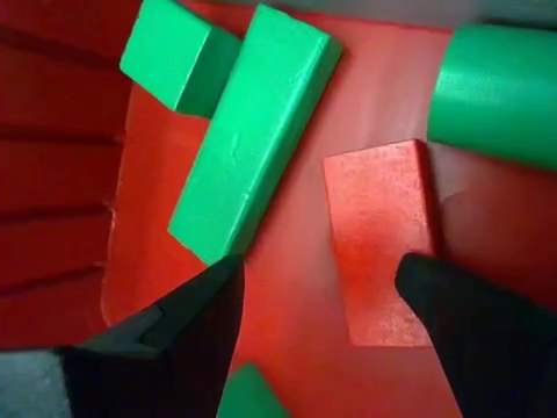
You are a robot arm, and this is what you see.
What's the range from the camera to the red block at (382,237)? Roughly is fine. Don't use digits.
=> Eleven centimetres
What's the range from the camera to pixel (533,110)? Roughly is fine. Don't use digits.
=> Eight centimetres
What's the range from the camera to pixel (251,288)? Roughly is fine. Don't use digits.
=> Sixteen centimetres
